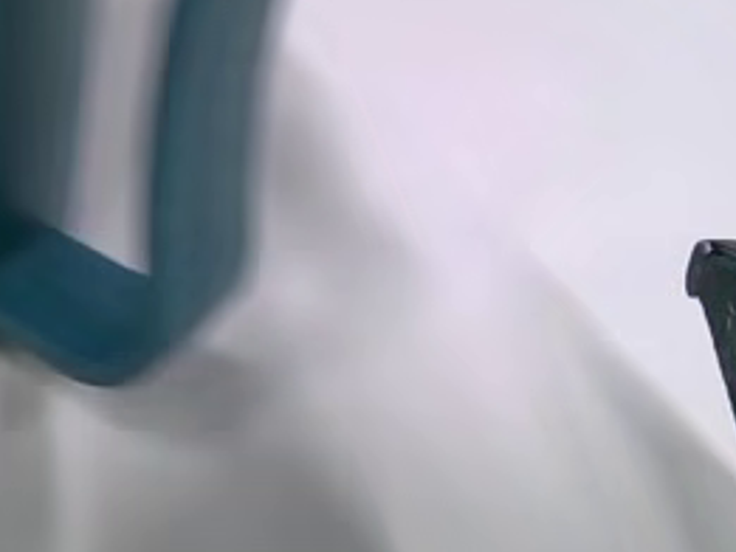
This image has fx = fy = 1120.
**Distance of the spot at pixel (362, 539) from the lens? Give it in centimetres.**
13.1 centimetres

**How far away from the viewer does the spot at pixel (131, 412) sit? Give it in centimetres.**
13.5 centimetres

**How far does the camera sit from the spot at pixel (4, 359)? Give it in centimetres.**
13.5 centimetres

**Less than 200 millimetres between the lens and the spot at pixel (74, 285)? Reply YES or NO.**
YES

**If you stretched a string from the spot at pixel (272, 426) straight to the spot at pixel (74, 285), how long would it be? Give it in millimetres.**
30 millimetres

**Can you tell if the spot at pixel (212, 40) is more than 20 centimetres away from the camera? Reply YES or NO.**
NO

